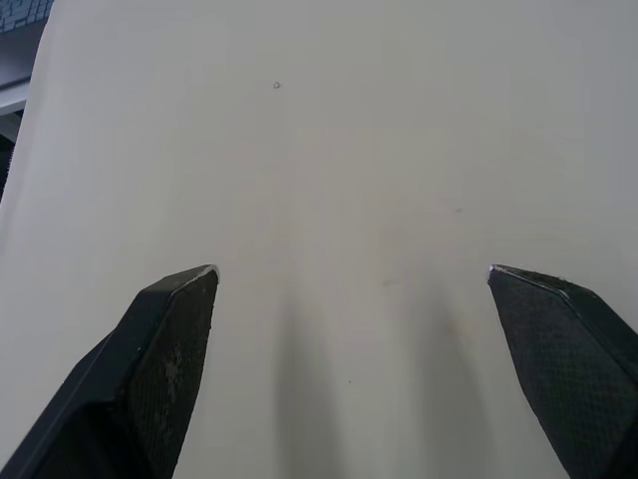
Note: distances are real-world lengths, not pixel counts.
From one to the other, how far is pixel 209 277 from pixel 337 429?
0.207ft

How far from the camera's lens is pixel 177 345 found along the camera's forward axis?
0.07m

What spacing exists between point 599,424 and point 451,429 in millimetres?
53

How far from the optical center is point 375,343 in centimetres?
12.5

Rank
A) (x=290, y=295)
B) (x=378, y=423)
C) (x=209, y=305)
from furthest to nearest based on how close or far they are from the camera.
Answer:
(x=290, y=295)
(x=378, y=423)
(x=209, y=305)

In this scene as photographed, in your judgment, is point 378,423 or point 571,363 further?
point 378,423

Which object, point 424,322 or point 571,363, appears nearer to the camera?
point 571,363

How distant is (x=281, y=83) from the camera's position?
0.618 feet

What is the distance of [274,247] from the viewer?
148 millimetres

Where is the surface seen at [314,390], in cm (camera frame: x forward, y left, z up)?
(12.5, 0.1, -4.8)

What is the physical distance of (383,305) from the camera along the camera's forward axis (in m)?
0.13

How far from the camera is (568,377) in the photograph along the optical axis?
0.07 m

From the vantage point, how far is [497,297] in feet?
0.31

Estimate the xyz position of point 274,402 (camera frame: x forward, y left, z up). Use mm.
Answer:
(126, 14, -52)

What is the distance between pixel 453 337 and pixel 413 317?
0.044 feet

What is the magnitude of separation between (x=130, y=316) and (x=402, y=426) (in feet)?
0.28

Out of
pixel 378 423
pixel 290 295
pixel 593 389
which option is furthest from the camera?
pixel 290 295

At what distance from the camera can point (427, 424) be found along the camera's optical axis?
0.11m

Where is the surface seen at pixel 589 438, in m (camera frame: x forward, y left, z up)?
(0.064, -0.045, -0.033)

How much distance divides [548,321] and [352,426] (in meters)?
0.07

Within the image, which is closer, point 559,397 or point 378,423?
point 559,397

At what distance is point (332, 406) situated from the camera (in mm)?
122

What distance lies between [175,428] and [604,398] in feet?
0.23
